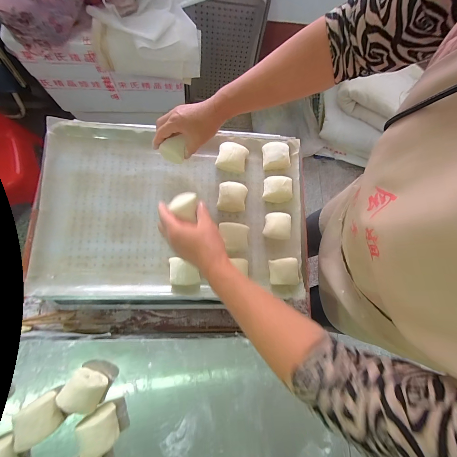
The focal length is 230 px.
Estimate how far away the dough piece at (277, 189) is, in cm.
53.7
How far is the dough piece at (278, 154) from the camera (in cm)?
54.7
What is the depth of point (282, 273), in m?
0.489
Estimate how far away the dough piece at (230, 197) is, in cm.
52.4
